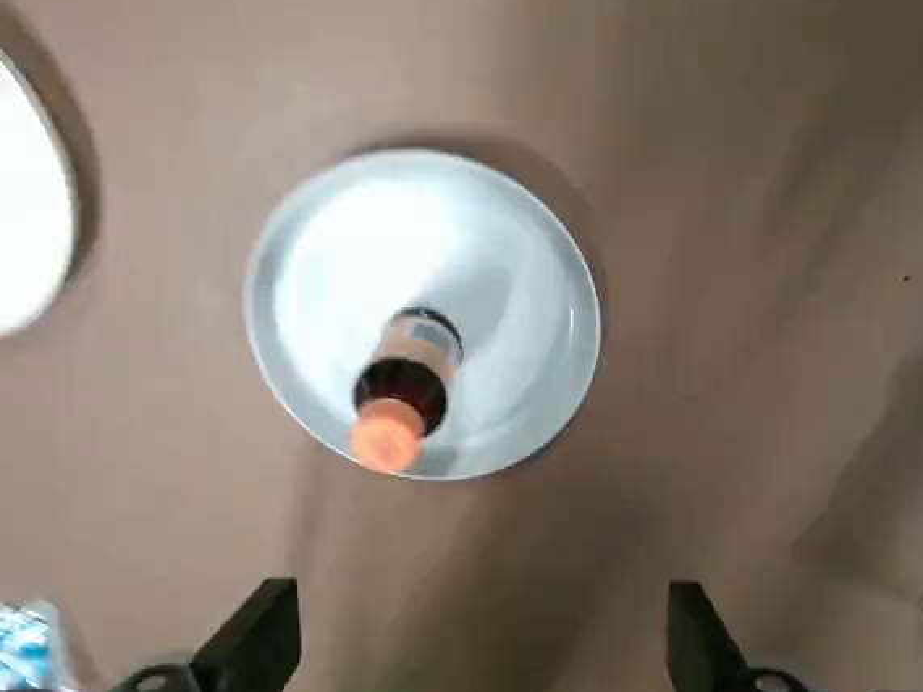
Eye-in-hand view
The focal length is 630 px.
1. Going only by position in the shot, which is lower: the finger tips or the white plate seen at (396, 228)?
the finger tips
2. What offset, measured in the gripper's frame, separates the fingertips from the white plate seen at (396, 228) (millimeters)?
57mm to the left; 109mm up; 176mm forward
